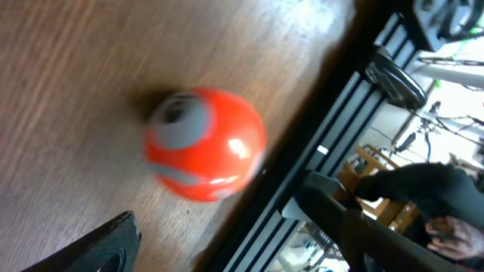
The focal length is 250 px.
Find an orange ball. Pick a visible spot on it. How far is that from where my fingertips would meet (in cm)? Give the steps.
Where the fingertips would meet: at (241, 223), depth ~ 9.5 cm
Orange ball: at (206, 140), depth ~ 10.3 cm
Ahead = object depth - fingertip depth = 10.3 - 9.5 = 0.8 cm
Right of the fingertips ~ -1.5 cm
Down from the fingertips ~ -3.2 cm
Straight-line distance = sqrt(ahead**2 + right**2 + down**2) = sqrt(0.8**2 + (-1.5)**2 + (-3.2)**2) = 3.6 cm
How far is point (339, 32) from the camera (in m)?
0.174
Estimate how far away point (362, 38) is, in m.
0.180
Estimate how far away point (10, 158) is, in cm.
11.4
